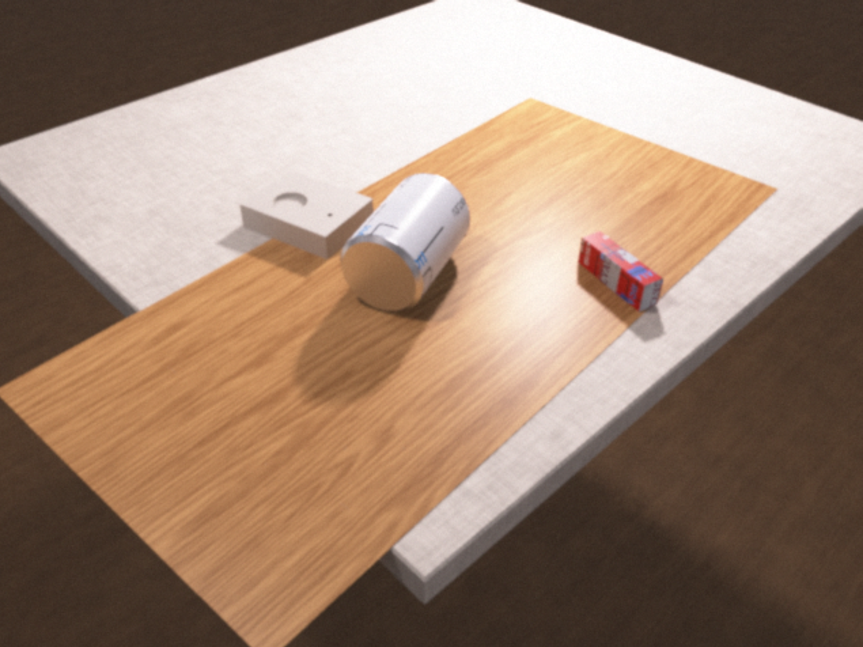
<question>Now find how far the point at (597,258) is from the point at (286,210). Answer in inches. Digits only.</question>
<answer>11</answer>
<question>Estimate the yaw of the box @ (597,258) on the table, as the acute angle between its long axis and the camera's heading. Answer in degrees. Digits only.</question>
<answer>32</answer>
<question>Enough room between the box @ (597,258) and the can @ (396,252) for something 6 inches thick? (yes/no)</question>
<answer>no</answer>
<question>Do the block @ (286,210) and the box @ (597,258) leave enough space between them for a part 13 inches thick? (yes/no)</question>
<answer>no</answer>
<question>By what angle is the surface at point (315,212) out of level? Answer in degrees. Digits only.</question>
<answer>0</answer>
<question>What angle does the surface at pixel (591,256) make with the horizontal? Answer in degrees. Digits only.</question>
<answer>89</answer>
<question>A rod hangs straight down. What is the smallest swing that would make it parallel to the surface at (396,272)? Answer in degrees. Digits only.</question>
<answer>0</answer>
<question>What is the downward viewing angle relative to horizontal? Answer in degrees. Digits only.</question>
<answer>41</answer>
